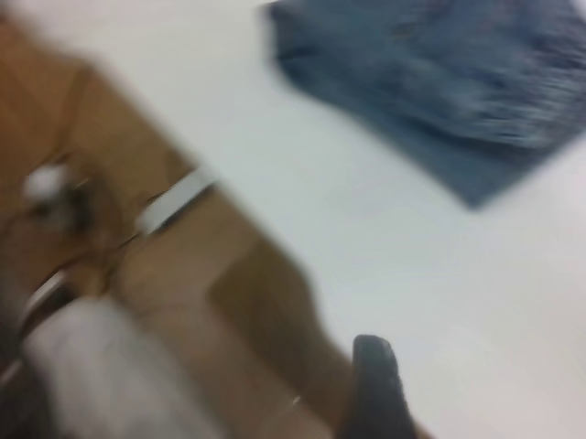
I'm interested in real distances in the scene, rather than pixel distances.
Can you estimate how far the spot at (143, 65) is from the spot at (182, 140)?

around 95 millimeters

Next, the distance between the spot at (43, 221) and the spot at (479, 168).

around 353 millimeters

Can you estimate how far the spot at (439, 82) is from the spot at (295, 213)?

around 163 millimeters

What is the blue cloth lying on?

It is lying on a white surface, like a tabletop.

I'd like the distance from the camera to the spot at (439, 82).

around 464 millimeters

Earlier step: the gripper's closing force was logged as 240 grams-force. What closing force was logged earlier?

The logged closing force was 240 grams-force.

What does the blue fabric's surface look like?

It has a mottled, denim-like look with uneven lighter and darker blue.

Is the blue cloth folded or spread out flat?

Folded

